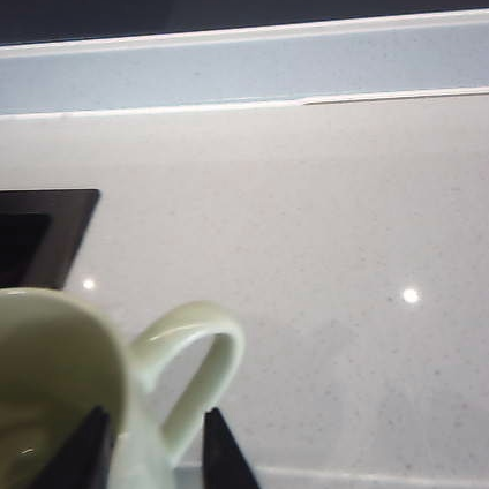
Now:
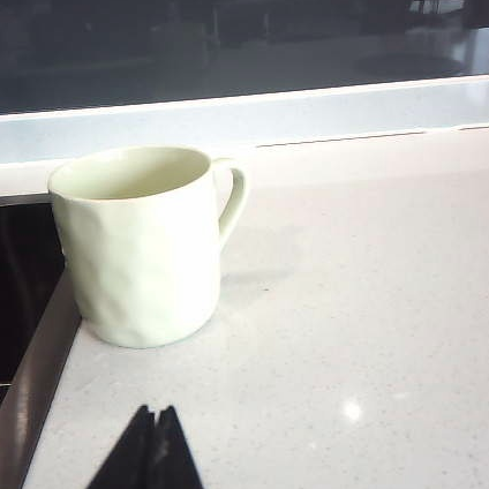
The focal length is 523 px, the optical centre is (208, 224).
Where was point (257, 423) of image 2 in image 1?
out of view
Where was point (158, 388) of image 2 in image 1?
out of view
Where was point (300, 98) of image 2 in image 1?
[379, 33]
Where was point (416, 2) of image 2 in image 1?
out of view
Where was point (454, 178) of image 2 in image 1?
out of view
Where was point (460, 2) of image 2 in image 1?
out of view
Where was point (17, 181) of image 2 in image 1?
out of view
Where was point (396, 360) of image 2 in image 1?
out of view
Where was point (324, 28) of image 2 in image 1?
out of view
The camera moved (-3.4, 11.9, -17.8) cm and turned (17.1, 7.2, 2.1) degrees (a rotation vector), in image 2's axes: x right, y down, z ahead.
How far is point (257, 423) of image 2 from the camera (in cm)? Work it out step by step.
Match in image 1: out of view, so can't triangulate
Depth by eye ~ 23.8 cm
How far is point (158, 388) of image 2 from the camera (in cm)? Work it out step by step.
Match in image 1: out of view, so can't triangulate
Depth by eye ~ 26.2 cm
